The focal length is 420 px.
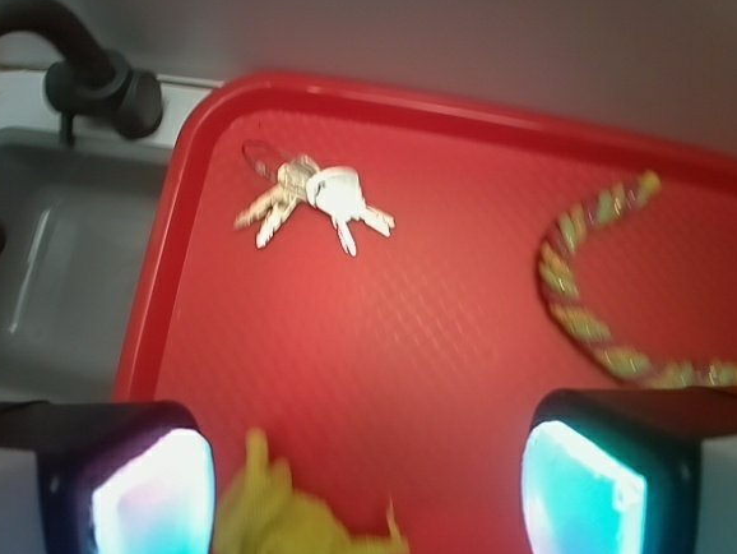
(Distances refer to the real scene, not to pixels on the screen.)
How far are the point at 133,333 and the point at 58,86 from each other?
16.5cm

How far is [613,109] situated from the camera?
0.824 feet

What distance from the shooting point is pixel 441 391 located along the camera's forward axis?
0.244m

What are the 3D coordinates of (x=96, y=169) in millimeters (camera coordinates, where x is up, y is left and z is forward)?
(79, 199, 294)

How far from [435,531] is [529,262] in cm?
16.6

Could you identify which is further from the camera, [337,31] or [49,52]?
[49,52]

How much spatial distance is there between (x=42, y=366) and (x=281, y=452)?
216mm

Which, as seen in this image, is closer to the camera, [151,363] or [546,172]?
[151,363]

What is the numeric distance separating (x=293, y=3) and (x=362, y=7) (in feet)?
0.124

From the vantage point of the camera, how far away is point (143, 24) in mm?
246

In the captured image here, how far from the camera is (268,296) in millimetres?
253

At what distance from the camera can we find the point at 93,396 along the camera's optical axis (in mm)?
298

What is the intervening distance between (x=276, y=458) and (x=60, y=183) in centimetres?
27.9

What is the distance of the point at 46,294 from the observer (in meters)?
0.317

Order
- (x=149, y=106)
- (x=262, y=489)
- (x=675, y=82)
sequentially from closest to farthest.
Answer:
1. (x=262, y=489)
2. (x=675, y=82)
3. (x=149, y=106)

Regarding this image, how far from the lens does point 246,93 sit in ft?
0.868

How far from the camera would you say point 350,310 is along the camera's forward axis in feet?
0.826

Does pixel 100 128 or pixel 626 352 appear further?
pixel 100 128

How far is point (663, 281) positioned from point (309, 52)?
0.861ft

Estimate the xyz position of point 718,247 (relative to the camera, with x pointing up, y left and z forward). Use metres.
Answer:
(0.020, -0.232, 0.267)

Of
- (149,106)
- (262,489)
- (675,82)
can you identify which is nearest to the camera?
(262,489)

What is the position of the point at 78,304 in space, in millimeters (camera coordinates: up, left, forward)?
(-22, 229, 316)

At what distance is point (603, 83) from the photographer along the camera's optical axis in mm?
234
